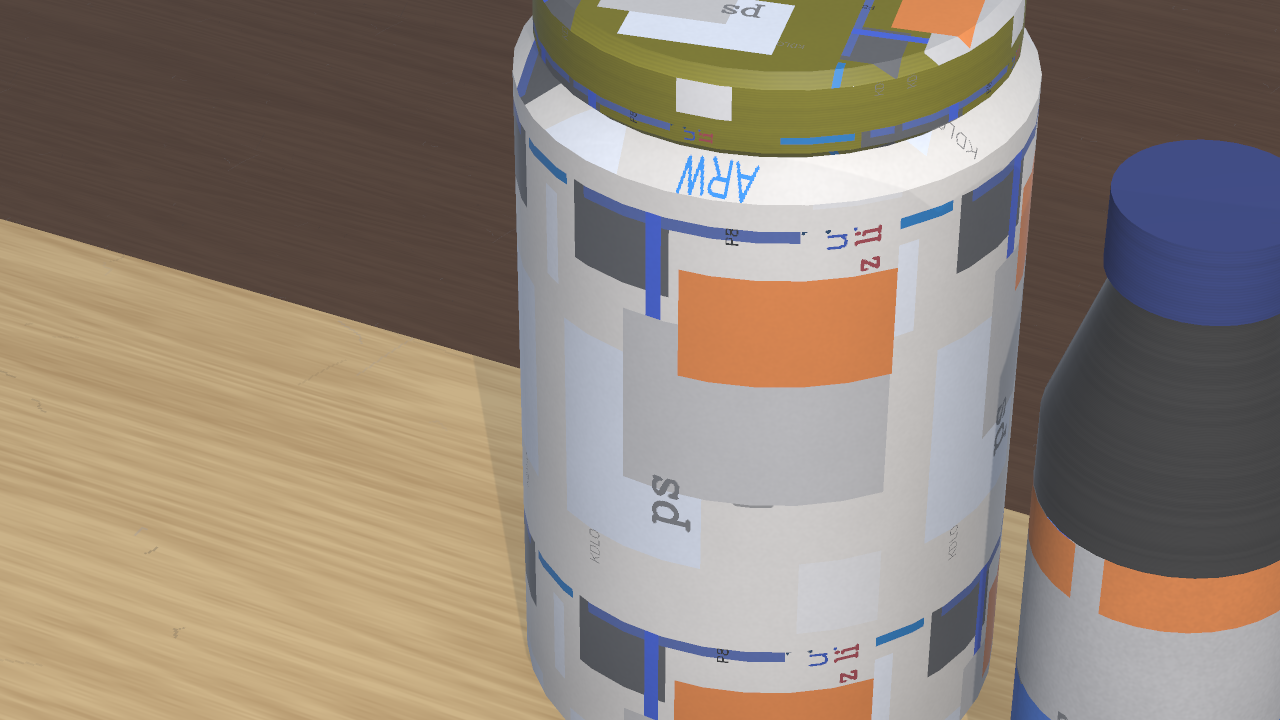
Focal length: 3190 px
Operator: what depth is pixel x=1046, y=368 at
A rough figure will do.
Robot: Around 209 centimeters.
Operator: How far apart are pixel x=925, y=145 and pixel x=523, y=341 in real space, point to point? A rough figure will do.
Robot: Around 9 centimeters.
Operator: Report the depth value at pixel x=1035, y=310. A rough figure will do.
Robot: Around 214 centimeters.
